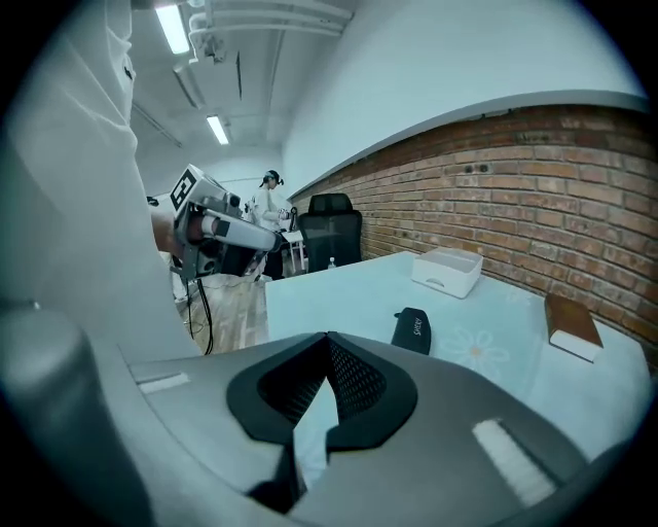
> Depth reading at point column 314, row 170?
1.97 m
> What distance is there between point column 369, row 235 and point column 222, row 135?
4.16 m
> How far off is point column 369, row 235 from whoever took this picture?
1.32 m
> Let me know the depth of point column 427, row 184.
0.72 m
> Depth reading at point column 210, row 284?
2.39 m
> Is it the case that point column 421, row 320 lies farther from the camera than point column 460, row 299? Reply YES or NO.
NO
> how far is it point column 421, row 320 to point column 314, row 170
2.20 m
